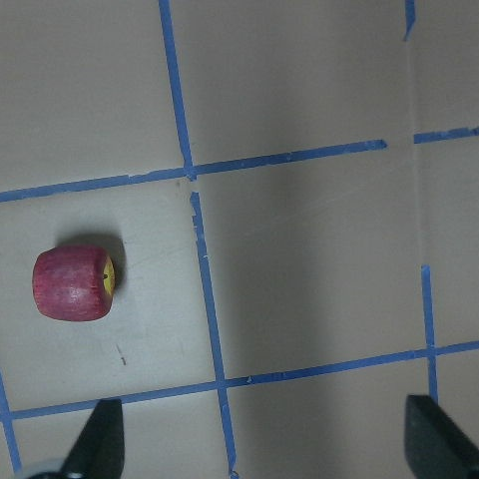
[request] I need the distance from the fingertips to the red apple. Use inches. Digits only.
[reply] 11.9
